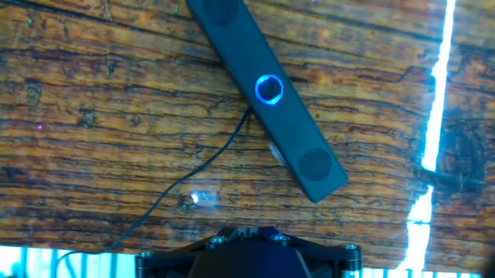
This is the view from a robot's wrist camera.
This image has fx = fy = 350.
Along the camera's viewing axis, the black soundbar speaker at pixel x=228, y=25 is 17 in out.
